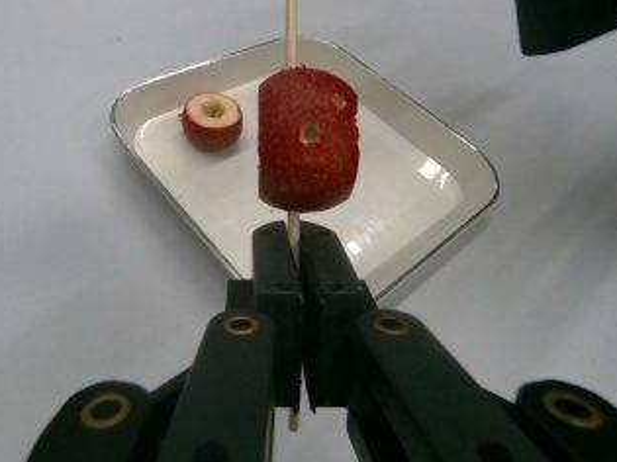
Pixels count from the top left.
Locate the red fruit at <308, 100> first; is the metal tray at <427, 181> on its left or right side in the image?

Right.

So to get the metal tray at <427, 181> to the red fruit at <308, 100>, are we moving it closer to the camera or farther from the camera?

Closer.

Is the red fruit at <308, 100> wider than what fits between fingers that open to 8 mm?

Yes.

